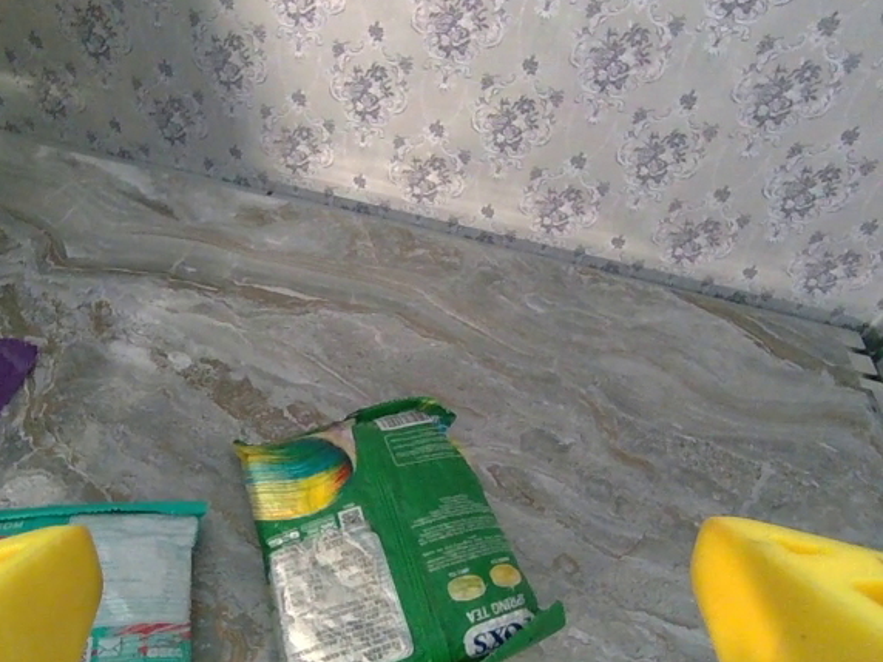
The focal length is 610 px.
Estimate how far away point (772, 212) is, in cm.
47.3
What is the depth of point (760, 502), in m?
0.374
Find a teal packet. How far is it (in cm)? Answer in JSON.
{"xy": [136, 653], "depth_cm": 25.0}
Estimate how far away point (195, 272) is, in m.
0.451
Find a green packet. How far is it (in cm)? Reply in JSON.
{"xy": [400, 588], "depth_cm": 28.3}
